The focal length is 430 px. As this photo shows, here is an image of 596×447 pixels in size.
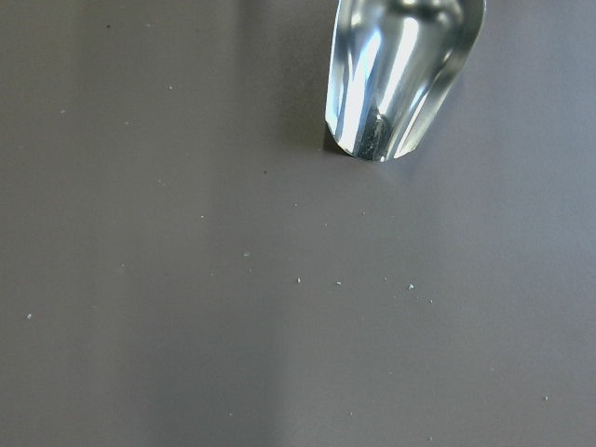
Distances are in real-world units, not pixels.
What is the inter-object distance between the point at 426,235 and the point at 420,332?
67 millimetres

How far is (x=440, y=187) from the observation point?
30.2cm

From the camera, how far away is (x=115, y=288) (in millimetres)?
299

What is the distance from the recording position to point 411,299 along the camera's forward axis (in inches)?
11.60

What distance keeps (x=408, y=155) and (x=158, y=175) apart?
6.99 inches

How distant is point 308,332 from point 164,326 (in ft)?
0.33

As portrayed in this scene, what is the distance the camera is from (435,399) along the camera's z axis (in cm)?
28.8

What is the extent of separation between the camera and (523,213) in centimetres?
29.9

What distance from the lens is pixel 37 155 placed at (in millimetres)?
309

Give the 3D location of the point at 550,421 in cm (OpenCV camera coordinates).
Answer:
(16.8, 13.3, 28.6)

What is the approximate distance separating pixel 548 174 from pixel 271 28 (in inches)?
8.82

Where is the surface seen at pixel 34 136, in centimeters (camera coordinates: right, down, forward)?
(-19.1, -6.2, 31.1)

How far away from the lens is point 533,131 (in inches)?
11.97

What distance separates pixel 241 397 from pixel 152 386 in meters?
0.06

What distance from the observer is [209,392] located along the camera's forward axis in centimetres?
29.1

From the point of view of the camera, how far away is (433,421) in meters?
0.29

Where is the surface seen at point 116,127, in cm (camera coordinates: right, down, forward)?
(-13.1, -6.9, 31.0)

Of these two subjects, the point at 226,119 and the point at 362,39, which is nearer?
the point at 362,39

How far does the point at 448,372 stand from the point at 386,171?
0.467 feet

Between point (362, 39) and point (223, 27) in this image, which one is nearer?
point (362, 39)
